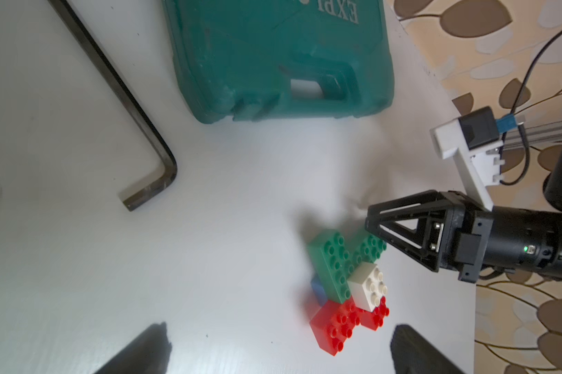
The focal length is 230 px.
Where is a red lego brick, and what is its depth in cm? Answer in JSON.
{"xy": [333, 323], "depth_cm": 22.9}
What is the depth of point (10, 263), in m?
0.13
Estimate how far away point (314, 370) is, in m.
0.25
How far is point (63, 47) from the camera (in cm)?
14.2
